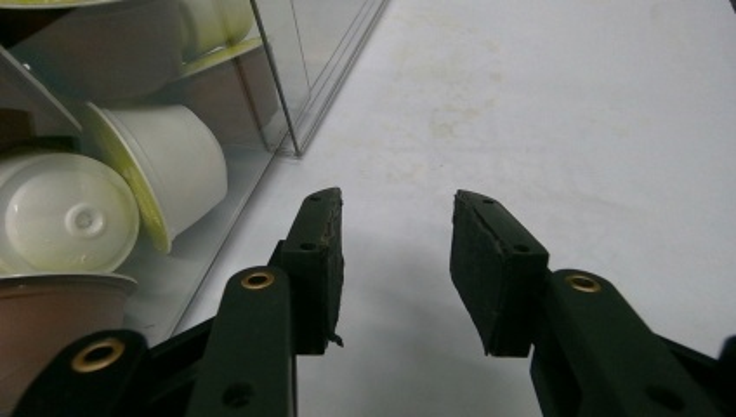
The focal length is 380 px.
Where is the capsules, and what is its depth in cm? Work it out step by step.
Pixel: (164, 165)
Edge pixels: (123, 109), (202, 214)
Apparent span = √((202 − 123)² + (214 − 109)²) = 131 px
True span ≈ 4.0 cm
Distance from the camera = focal length × true span ÷ apparent span = 380 × 4.0 ÷ 131 = 11.6 cm
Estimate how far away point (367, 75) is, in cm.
20.6
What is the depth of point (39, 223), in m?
0.096
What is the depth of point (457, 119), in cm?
17.9
